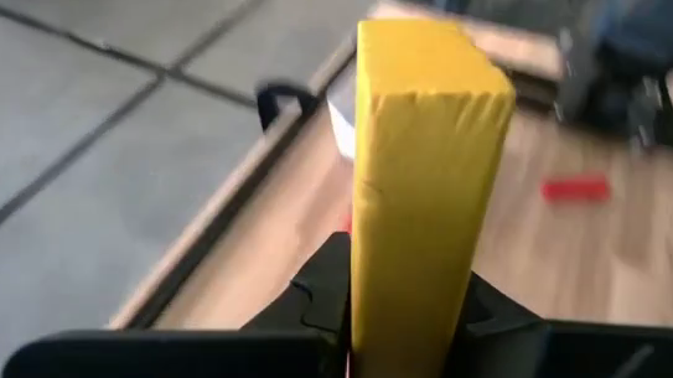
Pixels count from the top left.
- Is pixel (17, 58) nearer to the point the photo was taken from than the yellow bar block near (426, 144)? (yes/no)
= No
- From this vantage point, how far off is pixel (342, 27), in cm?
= 236.0
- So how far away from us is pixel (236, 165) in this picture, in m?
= 1.726
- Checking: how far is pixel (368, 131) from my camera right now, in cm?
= 5.1
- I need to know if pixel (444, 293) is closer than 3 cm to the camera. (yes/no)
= No
